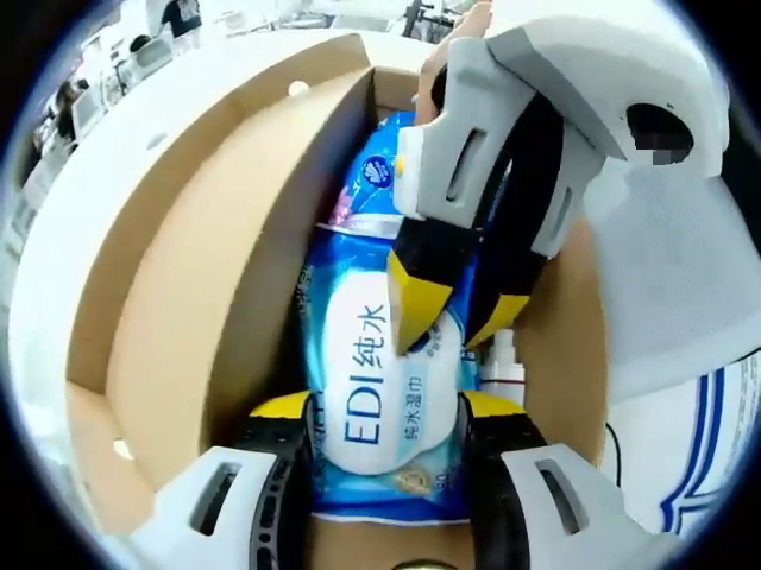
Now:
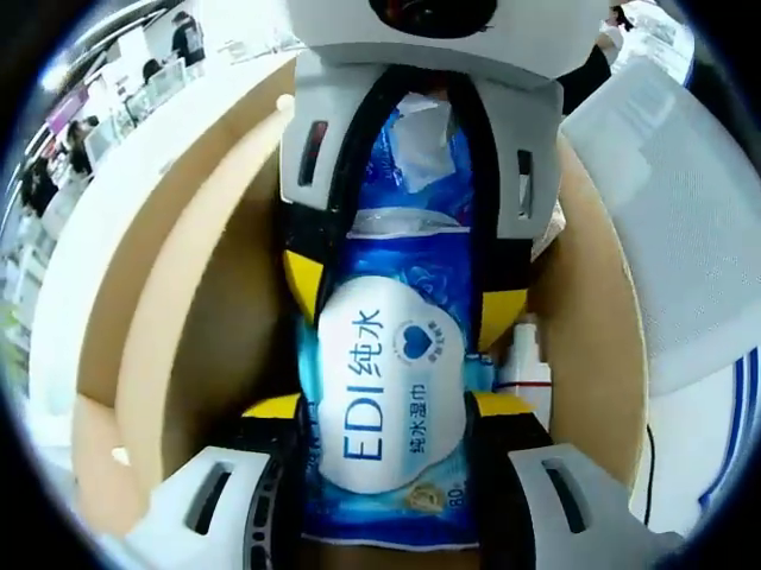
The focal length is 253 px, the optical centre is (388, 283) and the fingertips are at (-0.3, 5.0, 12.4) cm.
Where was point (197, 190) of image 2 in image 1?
[200, 167]
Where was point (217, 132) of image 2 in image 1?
[223, 109]
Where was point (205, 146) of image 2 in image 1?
[209, 123]
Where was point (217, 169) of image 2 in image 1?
[221, 148]
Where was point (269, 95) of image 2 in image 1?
[282, 80]
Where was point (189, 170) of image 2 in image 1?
[193, 147]
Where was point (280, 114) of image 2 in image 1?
[291, 101]
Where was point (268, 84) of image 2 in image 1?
[283, 69]
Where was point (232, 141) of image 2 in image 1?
[237, 120]
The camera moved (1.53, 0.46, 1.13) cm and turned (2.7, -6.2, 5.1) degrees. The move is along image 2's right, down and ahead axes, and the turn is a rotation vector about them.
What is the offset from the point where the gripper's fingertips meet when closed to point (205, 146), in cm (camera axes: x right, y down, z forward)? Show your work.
In image 1: (209, 123)
Lens distortion: significant, but it mostly cancels in the depth
Corrected for the turn = (209, 123) rotated by (-2.7, 6.2, -5.1) degrees = (240, 163)
Disparity in x = 240 - 205 = 35 px
Pixels from centre = 240 - 388 = -148 px
Depth = (focal length * move right - pixels from centre * move ahead) / disparity = (253 * 1.53 - (-148) * 1.13) / 35 = (387.09 - (-167.24)) / 35 = 554.33 / 35 = 15.8 cm
Right of the camera: about -16.8 cm
Down from the camera: about -12.5 cm
From the fingertips = (right, down, depth) - fingertips = (-16.8, -12.5, 15.8) - (-0.3, 5.0, 12.4) = (-16.5, -17.5, 3.4) cm
Between the fingers? no
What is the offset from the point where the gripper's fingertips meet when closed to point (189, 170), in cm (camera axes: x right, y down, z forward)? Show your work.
In image 1: (193, 147)
Lens distortion: significant, but it mostly cancels in the depth
Corrected for the turn = (193, 147) rotated by (-2.7, 6.2, -5.1) degrees = (227, 186)
Disparity in x = 227 - 189 = 38 px
Pixels from centre = 227 - 388 = -161 px
Depth = (focal length * move right - pixels from centre * move ahead) / disparity = (253 * 1.53 - (-161) * 1.13) / 38 = (387.09 - (-181.93)) / 38 = 569.02 / 38 = 15.0 cm
Right of the camera: about -17.2 cm
Down from the camera: about -9.8 cm
From the fingertips = (right, down, depth) - fingertips = (-17.2, -9.8, 15.0) - (-0.3, 5.0, 12.4) = (-16.9, -14.8, 2.6) cm
Between the fingers? no
